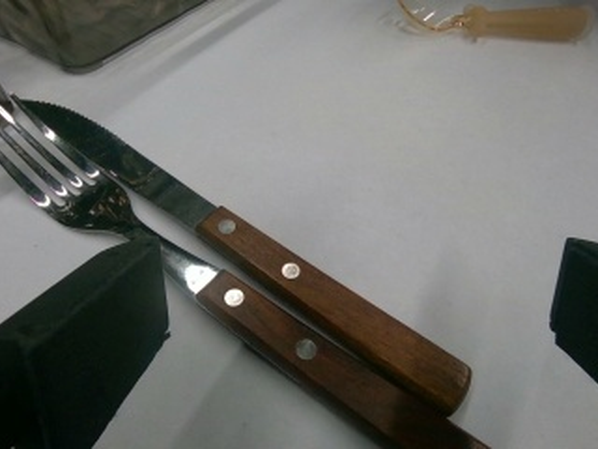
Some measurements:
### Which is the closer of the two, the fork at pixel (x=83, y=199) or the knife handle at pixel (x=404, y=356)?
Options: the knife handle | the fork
the knife handle

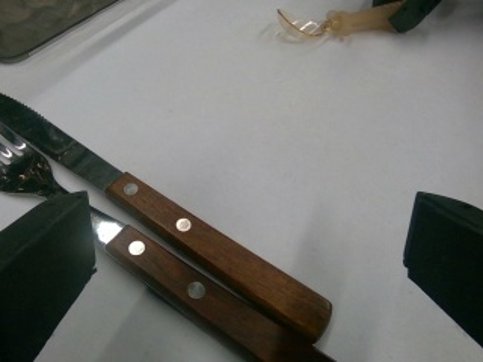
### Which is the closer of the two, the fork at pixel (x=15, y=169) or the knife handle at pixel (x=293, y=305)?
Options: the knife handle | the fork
the knife handle

